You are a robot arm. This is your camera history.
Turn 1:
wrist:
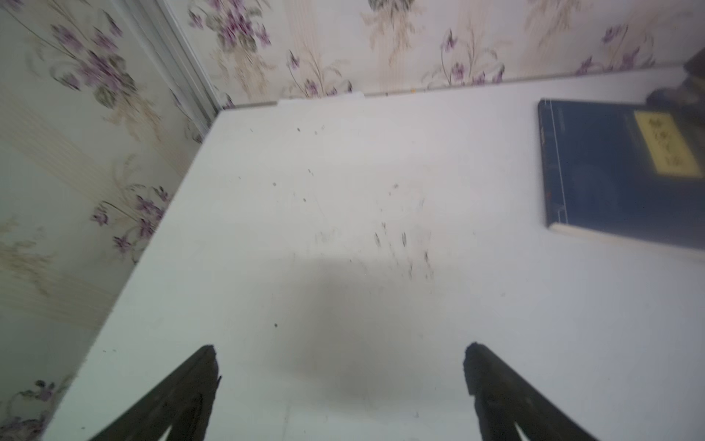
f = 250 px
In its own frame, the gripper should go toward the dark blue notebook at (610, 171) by 24.8 cm to the right and 1.9 cm up.
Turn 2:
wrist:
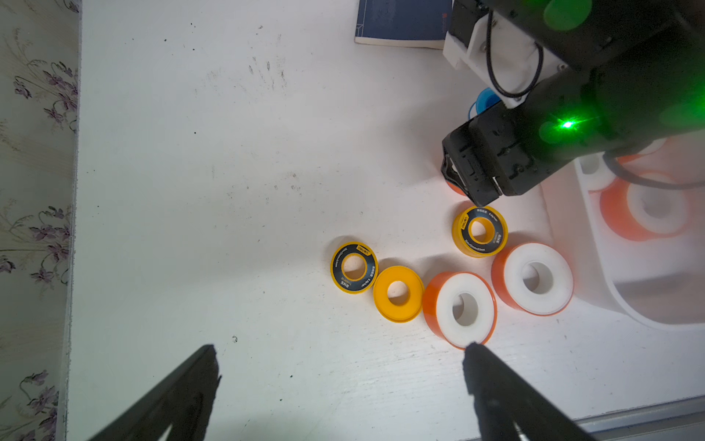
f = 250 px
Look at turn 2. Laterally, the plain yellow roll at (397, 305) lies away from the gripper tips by 5.3 cm to the right.
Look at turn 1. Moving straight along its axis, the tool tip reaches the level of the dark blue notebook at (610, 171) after 16.4 cm.
